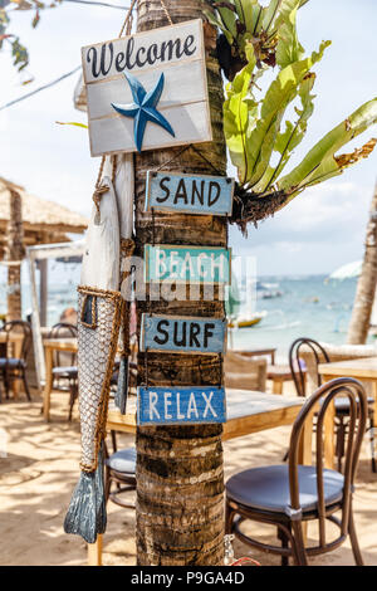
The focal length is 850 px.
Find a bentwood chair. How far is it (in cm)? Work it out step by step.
Location: (304, 486)
Edges: (267, 551), (360, 385)
Span in pixels = √((360 − 267)² + (551 − 385)²) = 190 px
Physical span ≈ 82.0 cm
Distance from the camera = focal length × physical span / span in pixels = 850 × 82.0 / 190 = 366.8 cm
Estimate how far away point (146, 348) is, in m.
2.662
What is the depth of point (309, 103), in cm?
268.5
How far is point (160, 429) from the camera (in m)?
2.678
